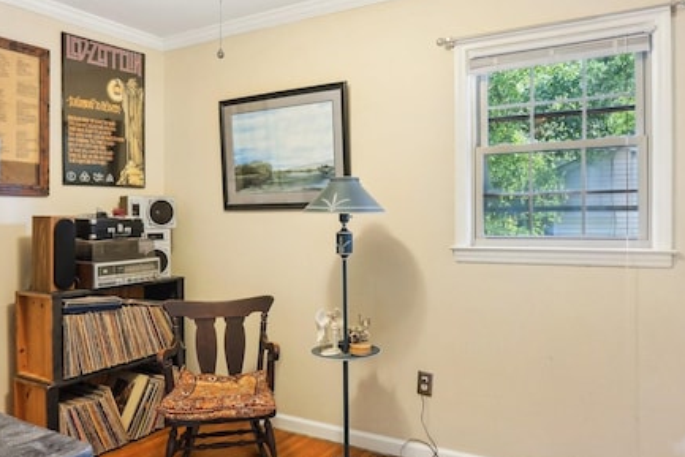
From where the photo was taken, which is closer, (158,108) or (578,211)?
(578,211)

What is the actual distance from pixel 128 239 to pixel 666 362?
2.75m

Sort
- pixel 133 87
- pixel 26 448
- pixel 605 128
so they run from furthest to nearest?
1. pixel 133 87
2. pixel 605 128
3. pixel 26 448

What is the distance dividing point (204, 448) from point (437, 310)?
128cm

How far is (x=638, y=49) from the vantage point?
231 centimetres

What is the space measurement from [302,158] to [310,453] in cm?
163

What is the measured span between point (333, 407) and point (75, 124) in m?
2.23

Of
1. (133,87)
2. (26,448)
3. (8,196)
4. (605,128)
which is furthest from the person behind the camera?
(133,87)

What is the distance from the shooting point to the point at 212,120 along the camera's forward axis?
358 cm

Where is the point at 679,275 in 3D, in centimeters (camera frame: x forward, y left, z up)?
(225, -139, -20)

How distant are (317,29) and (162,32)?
116cm

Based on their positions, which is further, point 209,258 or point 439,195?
point 209,258

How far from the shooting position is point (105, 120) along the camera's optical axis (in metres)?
3.42

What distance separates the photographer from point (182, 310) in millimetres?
2830

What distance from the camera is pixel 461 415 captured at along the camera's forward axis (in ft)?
8.94

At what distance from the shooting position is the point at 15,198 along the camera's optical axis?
2.99 meters

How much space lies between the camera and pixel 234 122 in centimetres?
345

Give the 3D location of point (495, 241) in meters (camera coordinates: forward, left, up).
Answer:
(2.70, -0.76, -0.06)

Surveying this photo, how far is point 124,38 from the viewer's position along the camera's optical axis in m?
3.52

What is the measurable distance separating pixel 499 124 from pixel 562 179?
1.35ft

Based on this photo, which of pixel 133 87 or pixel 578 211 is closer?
pixel 578 211

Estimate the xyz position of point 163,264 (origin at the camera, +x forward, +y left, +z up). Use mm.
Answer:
(3478, 1122, -228)

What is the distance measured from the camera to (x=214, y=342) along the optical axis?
9.46 ft
